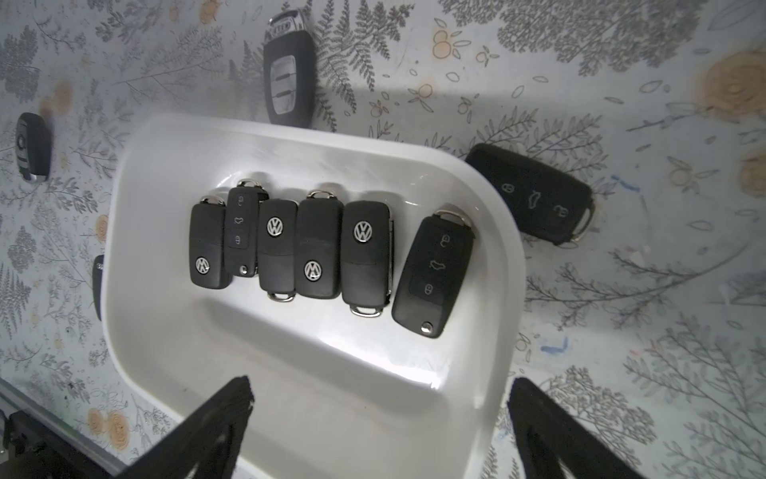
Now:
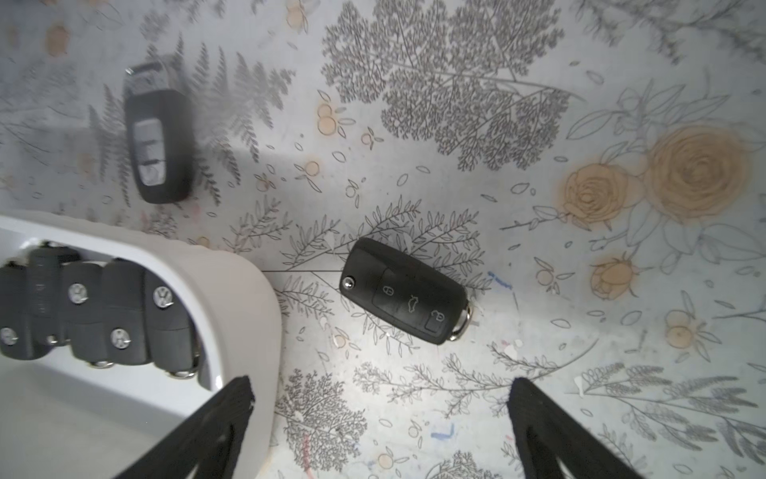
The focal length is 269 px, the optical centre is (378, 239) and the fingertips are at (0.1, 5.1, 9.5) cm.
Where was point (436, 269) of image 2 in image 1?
[556, 170]
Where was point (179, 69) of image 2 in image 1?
[308, 18]
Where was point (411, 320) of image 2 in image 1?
[530, 217]
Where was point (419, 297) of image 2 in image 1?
[541, 193]
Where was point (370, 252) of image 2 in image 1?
[488, 155]
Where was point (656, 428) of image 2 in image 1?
out of view
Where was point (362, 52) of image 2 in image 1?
out of view
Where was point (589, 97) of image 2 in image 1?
out of view
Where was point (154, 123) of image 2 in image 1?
[289, 59]
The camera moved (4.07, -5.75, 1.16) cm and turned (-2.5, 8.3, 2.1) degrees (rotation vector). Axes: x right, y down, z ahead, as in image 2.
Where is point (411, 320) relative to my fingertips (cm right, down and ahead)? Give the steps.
Same point in image 1: (530, 217)
Lens distortion: small
With the camera's turn undone = (530, 217) rotated by (2.5, -8.3, -2.1) degrees = (482, 202)
Parallax in y = 202 − 320 = -118 px
Pixels from centre = 202 − 239 = -37 px
Depth = (focal length × move down − pixels from centre × move ahead) ÷ parallax = (269 × (-5.75) − (-37) × 1.16) ÷ (-118) = (-1546.75 − (-42.92)) ÷ (-118) = -1503.83 ÷ (-118) = 12.7 cm
Right of the camera ≈ 1.5 cm
Down from the camera ≈ 3.6 cm
From the fingertips = (right, down, depth) − fingertips = (1.5, 3.6, 12.7) − (0.1, 5.1, 9.5) = (1.4, -1.5, 3.2) cm
Between the fingers? no
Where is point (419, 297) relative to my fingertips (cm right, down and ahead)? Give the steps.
Same point in image 1: (541, 193)
Lens distortion: small
With the camera's turn undone = (541, 193) rotated by (2.5, -8.3, -2.1) degrees = (491, 180)
Parallax in y = 180 − 297 = -117 px
Pixels from centre = 180 − 239 = -59 px
Depth = (focal length × move down − pixels from centre × move ahead) ÷ parallax = (269 × (-5.75) − (-59) × 1.16) ÷ (-117) = (-1546.75 − (-68.44)) ÷ (-117) = -1478.31 ÷ (-117) = 12.6 cm
Right of the camera ≈ 1.9 cm
Down from the camera ≈ 2.5 cm
From the fingertips = (right, down, depth) − fingertips = (1.9, 2.5, 12.6) − (0.1, 5.1, 9.5) = (1.8, -2.6, 3.1) cm
Between the fingers? no
